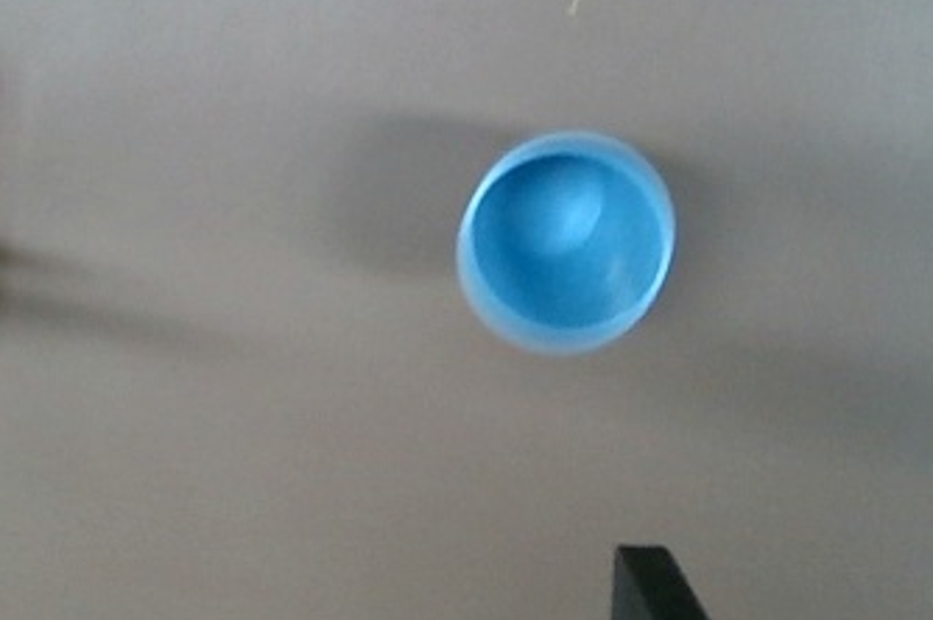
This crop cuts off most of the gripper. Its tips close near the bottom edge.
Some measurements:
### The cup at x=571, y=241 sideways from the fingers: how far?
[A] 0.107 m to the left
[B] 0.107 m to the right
[B] 0.107 m to the right

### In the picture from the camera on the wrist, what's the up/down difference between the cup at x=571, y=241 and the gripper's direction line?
0.011 m up

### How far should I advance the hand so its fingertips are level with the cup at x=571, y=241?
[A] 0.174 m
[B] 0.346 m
[B] 0.346 m

